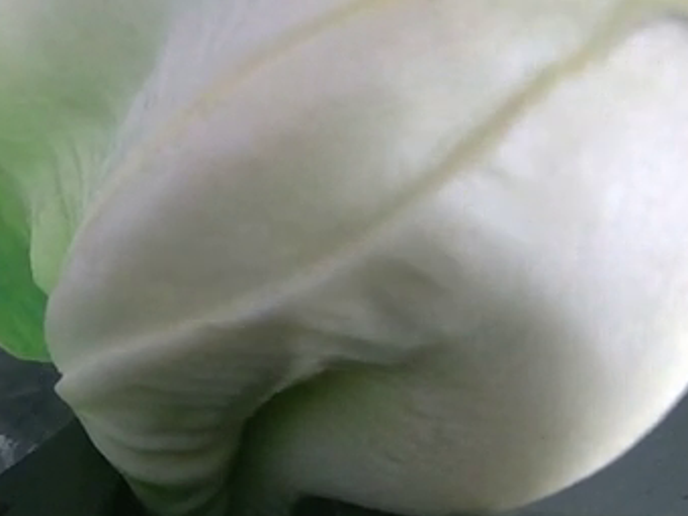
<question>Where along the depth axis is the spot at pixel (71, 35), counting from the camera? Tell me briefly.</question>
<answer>The distance from the camera to the spot at pixel (71, 35) is 3.0 inches.</answer>
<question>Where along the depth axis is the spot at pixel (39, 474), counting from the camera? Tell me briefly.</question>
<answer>The distance from the camera to the spot at pixel (39, 474) is 3.1 inches.</answer>
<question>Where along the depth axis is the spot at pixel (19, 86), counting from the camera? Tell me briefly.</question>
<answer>The distance from the camera to the spot at pixel (19, 86) is 3.3 inches.</answer>
